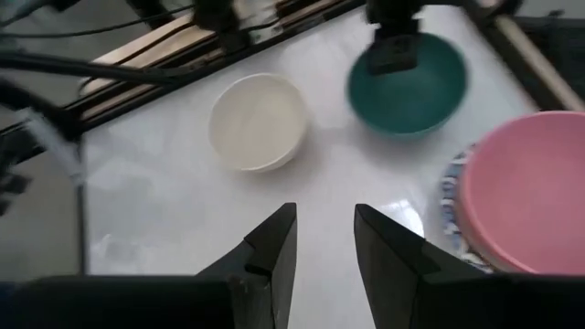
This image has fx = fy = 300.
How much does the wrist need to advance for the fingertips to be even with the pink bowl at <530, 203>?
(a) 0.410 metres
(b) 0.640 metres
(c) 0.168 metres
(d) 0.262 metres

c

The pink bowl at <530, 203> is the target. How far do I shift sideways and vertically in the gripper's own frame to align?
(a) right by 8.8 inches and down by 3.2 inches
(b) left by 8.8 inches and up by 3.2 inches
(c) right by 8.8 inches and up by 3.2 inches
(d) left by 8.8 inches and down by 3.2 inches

a

